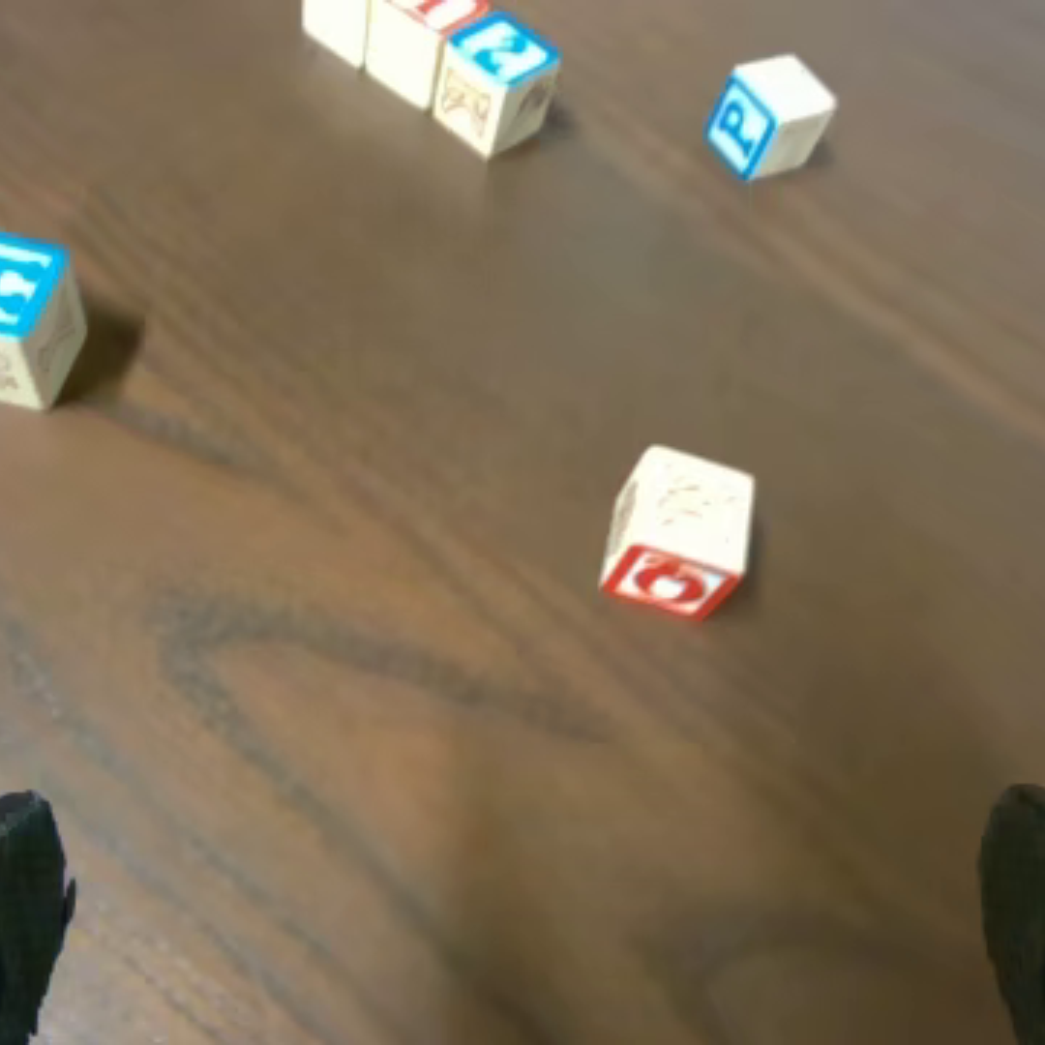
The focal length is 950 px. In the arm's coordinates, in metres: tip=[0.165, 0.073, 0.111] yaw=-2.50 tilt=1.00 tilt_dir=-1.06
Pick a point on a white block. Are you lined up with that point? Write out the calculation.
White block: pixel (500, 62)
Going straight down, the gripper lands at: (395, 987)
Error right in the image ≈ 0.012 m
Error up in the image ≈ 0.273 m
Image right, in the arm's axes = (cos(yaw), sin(yaw)) = (cos(-2.50), sin(-2.50)) = (-0.801, -0.598)
Image up, in the arm's axes = (-sin(yaw), cos(yaw)) = (0.598, -0.801)
Move = error right × image right + error up × image up = 0.012 × (-0.801, -0.598) + 0.273 × (0.598, -0.801) = (0.154, -0.226) m
Target = tip + move = (0.165, 0.073) + (0.154, -0.226) = (0.319, -0.153) m
Length of the move = √(0.154² + (-0.226)²) = 0.273 m
Lined up (within 0.02 m)? 0.273 ≥ 0.02, so no
